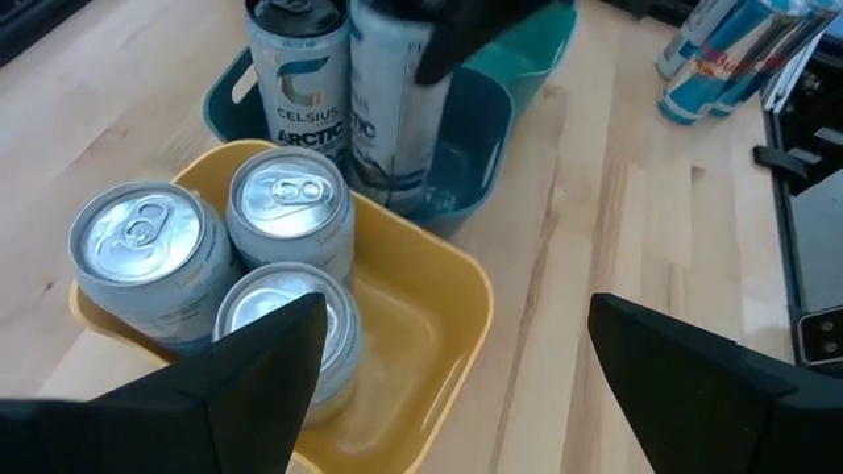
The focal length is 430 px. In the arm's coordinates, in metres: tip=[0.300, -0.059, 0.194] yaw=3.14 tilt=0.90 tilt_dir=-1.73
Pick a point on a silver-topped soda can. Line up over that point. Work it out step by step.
Silver-topped soda can: pixel (156, 263)
Spot straight below the gripper: (385, 423)
Offset right in the picture ≈ -0.114 m
Offset up in the picture ≈ 0.047 m
Picture right, in the arm's axes = (cos(yaw), sin(yaw)) = (cos(3.14), sin(3.14)) = (-1.000, 0.002)
Picture up, in the arm's axes = (-sin(yaw), cos(yaw)) = (-0.002, -1.000)
Move = offset right × picture right + offset up × picture up = -0.114 × (-1.000, 0.002) + 0.047 × (-0.002, -1.000) = (0.114, -0.047) m
New position = tip + move = (0.300, -0.059) + (0.114, -0.047) = (0.414, -0.106) m
Distance to move = √(0.114² + (-0.047)²) = 0.123 m
Lined up before the move (within 0.02 m)? 0.123 ≥ 0.02, so no
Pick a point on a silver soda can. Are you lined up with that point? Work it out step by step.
Silver soda can: pixel (291, 203)
Spot straight below the gripper: (385, 423)
Offset right in the picture ≈ -0.062 m
Offset up in the picture ≈ 0.083 m
Picture right, in the arm's axes = (cos(yaw), sin(yaw)) = (cos(3.14), sin(3.14)) = (-1.000, 0.002)
Picture up, in the arm's axes = (-sin(yaw), cos(yaw)) = (-0.002, -1.000)
Move = offset right × picture right + offset up × picture up = -0.062 × (-1.000, 0.002) + 0.083 × (-0.002, -1.000) = (0.062, -0.083) m
New position = tip + move = (0.300, -0.059) + (0.062, -0.083) = (0.362, -0.142) m
Distance to move = √(0.062² + (-0.083)²) = 0.104 m
Lined up (within 0.02 m)? 0.104 ≥ 0.02, so no
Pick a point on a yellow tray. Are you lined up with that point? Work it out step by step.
Yellow tray: pixel (423, 289)
Spot straight below the gripper: (385, 423)
Offset right in the picture ≈ 0.020 m
Offset up in the picture ≈ 0.084 m
Picture right, in the arm's axes = (cos(yaw), sin(yaw)) = (cos(3.14), sin(3.14)) = (-1.000, 0.002)
Picture up, in the arm's axes = (-sin(yaw), cos(yaw)) = (-0.002, -1.000)
Move = offset right × picture right + offset up × picture up = 0.020 × (-1.000, 0.002) + 0.084 × (-0.002, -1.000) = (-0.020, -0.084) m
New position = tip + move = (0.300, -0.059) + (-0.020, -0.084) = (0.280, -0.143) m
Distance to move = √((-0.020)² + (-0.084)²) = 0.086 m
Lined up (within 0.02 m)? 0.086 ≥ 0.02, so no
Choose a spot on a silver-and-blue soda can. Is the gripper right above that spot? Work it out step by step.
Silver-and-blue soda can: pixel (759, 20)
Spot straight below the gripper: (385, 423)
Offset right in the picture ≈ 0.300 m
Offset up in the picture ≈ 0.315 m
Picture right, in the arm's axes = (cos(yaw), sin(yaw)) = (cos(3.14), sin(3.14)) = (-1.000, 0.002)
Picture up, in the arm's axes = (-sin(yaw), cos(yaw)) = (-0.002, -1.000)
Move = offset right × picture right + offset up × picture up = 0.300 × (-1.000, 0.002) + 0.315 × (-0.002, -1.000) = (-0.301, -0.314) m
New position = tip + move = (0.300, -0.059) + (-0.301, -0.314) = (-0.001, -0.373) m
Distance to move = √((-0.301)² + (-0.314)²) = 0.435 m
Lined up (within 0.02 m)? 0.435 ≥ 0.02, so no
